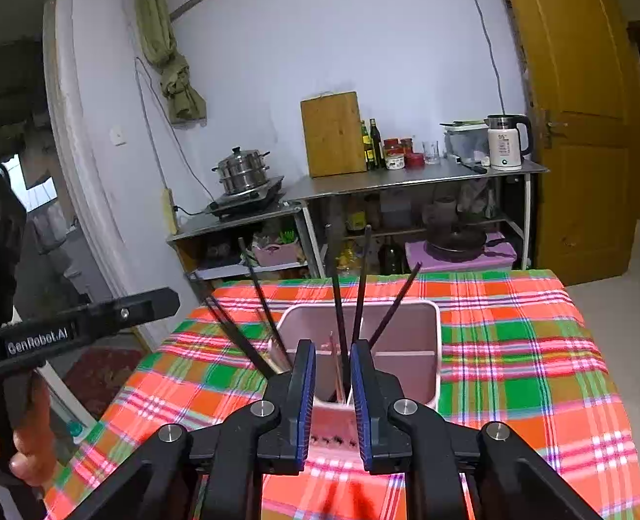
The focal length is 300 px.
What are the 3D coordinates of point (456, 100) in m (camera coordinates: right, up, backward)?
(0.725, 0.873, -1.355)

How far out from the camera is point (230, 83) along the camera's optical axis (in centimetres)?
151.2

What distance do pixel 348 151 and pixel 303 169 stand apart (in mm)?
302

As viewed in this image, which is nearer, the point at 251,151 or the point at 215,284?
the point at 251,151

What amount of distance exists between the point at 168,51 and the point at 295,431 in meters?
1.92

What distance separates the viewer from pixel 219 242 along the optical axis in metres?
1.63

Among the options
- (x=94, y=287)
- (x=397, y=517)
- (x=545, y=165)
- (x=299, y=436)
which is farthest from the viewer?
(x=94, y=287)

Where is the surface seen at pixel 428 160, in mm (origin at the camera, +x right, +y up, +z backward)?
(559, 521, -1444)

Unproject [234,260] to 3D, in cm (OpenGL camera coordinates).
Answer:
(-45.6, 0.2, -156.5)

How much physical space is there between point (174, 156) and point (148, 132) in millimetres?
232

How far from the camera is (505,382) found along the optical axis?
289 mm

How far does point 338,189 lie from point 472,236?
673 mm

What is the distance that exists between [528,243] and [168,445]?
1.54 m

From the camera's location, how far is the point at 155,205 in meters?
1.36

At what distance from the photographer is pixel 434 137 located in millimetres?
1470

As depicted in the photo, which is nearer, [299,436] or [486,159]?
[299,436]

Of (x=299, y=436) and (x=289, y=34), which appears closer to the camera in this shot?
(x=299, y=436)

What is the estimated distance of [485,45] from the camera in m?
1.16

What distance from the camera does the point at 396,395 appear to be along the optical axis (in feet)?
0.29

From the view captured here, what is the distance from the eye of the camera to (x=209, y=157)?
173.8 centimetres

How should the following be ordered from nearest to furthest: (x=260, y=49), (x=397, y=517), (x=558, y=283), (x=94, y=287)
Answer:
(x=397, y=517), (x=558, y=283), (x=260, y=49), (x=94, y=287)

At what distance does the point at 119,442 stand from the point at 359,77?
1.74m

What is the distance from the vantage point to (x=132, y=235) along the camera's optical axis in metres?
1.23
